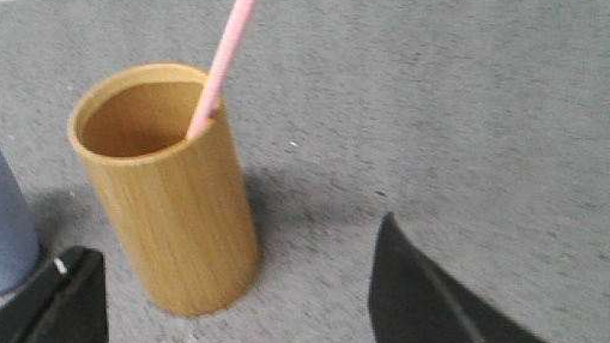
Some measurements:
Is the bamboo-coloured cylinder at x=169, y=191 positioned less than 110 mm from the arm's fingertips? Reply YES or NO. NO.
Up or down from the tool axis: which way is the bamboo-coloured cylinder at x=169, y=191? Down.
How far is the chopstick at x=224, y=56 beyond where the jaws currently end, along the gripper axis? About 15.4 cm.
